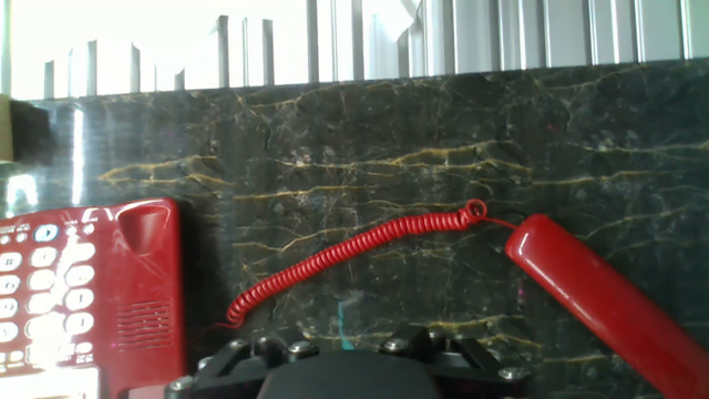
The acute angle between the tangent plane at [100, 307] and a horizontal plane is 10°.
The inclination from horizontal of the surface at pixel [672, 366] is 8°.
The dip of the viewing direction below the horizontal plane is 86°.
